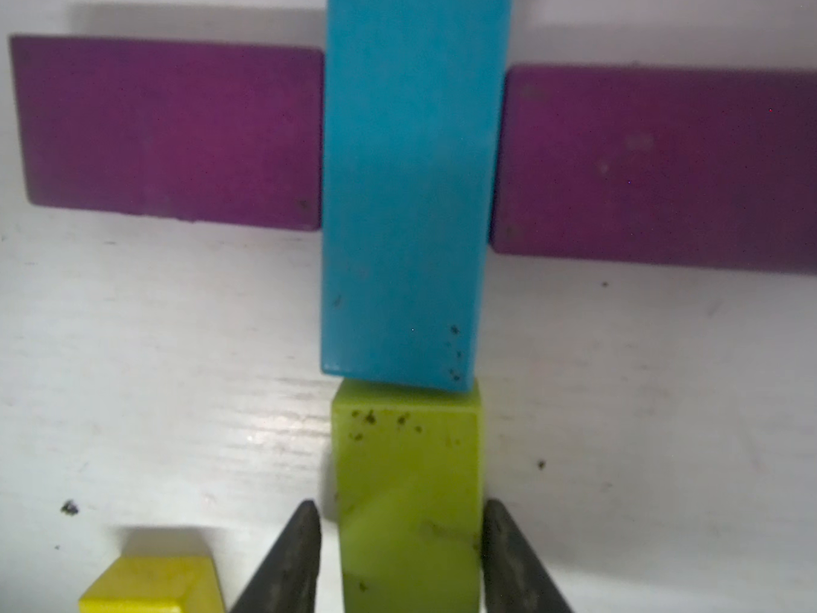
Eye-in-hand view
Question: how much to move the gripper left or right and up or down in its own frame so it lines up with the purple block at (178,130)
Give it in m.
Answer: left by 0.037 metres, up by 0.080 metres

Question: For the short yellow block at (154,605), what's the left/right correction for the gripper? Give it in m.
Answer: left by 0.057 metres

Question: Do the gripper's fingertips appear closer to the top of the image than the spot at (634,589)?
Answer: yes

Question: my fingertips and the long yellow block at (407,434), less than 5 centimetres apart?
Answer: yes

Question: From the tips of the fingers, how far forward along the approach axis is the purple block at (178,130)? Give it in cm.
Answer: 1.1 centimetres

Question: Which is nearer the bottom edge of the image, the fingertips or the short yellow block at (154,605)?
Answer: the short yellow block at (154,605)

